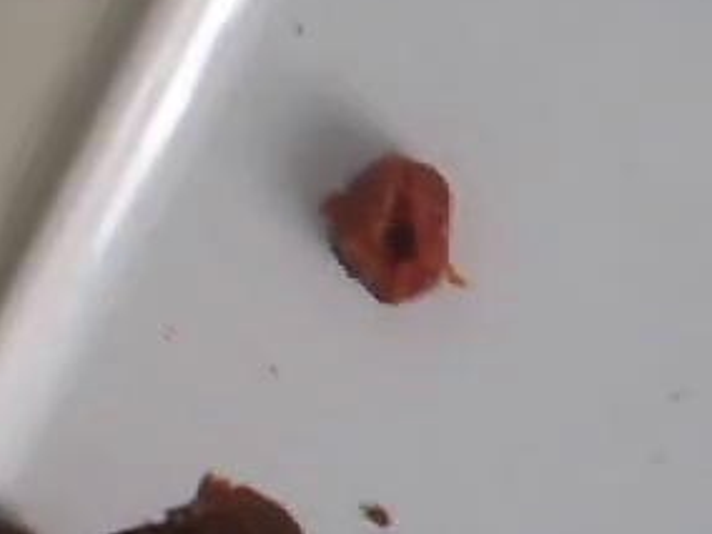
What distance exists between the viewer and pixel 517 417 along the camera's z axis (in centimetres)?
24.0

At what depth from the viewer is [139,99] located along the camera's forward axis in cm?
25.7

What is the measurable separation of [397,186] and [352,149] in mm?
27

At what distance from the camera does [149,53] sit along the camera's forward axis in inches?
10.07

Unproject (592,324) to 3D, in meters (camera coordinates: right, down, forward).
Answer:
(0.043, 0.011, 0.236)

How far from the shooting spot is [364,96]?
249mm

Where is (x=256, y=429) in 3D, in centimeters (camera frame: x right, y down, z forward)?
(-2.1, 3.4, 25.7)

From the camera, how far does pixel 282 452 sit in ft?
0.84

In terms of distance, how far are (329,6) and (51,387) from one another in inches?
4.09

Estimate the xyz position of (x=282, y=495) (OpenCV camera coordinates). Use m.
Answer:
(-0.015, 0.047, 0.256)

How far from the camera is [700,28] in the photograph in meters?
0.23

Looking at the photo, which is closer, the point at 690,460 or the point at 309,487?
the point at 690,460

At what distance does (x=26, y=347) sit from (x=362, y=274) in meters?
0.09

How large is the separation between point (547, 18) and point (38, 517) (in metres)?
0.15

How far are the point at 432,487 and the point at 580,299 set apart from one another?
46 millimetres

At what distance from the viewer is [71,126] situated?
0.27m

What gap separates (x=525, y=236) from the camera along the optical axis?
0.24 metres

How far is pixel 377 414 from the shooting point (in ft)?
0.82

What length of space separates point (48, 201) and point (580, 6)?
0.12 meters

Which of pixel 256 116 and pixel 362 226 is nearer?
pixel 362 226
